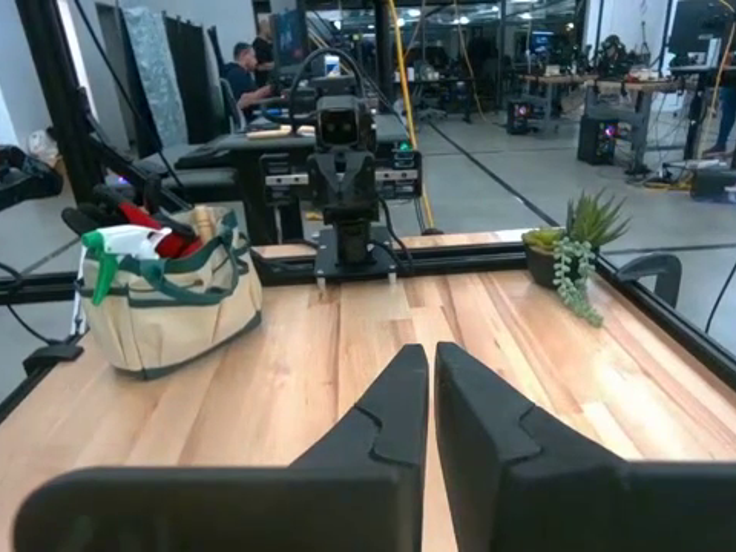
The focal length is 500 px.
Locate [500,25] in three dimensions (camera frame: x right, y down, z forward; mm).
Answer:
(1609, -3030, 5942)

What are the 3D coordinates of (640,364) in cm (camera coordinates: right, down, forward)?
(29.3, 9.5, 52.2)

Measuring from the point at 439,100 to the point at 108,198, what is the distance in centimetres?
673.9

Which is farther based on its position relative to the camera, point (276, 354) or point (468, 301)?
point (468, 301)

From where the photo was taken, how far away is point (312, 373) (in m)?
0.547

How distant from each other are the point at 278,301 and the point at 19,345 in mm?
2281

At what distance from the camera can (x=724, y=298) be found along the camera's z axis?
7.885 ft

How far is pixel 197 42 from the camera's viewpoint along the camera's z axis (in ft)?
17.371

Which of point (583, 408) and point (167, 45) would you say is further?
point (167, 45)

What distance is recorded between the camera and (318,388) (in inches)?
20.45

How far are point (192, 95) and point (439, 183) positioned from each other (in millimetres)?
2783

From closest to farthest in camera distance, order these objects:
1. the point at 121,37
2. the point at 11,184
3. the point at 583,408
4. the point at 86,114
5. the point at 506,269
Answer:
1. the point at 583,408
2. the point at 86,114
3. the point at 506,269
4. the point at 11,184
5. the point at 121,37

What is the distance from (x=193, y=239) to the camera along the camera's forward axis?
0.593 metres

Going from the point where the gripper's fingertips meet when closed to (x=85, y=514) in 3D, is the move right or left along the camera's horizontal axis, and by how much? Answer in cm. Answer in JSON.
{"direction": "left", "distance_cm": 3.4}

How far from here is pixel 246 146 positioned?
1.152m

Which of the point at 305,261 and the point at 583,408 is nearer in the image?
the point at 583,408

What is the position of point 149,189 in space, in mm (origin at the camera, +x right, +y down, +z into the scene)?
(-302, -120, 698)

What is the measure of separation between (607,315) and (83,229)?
2.007 ft

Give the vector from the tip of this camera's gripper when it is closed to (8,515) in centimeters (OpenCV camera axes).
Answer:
(-29.5, 16.9, 28.5)

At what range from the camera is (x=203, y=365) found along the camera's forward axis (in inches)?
22.60

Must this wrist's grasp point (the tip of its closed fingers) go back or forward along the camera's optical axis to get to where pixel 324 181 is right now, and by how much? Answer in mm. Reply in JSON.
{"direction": "forward", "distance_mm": 428}

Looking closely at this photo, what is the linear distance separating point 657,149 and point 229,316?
5.401 meters

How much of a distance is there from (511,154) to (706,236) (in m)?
2.929

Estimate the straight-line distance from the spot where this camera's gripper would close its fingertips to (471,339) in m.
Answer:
0.497

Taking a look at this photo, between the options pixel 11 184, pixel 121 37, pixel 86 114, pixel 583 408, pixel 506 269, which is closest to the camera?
pixel 583 408

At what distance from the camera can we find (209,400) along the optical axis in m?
0.512

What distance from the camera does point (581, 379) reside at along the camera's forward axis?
1.651 ft
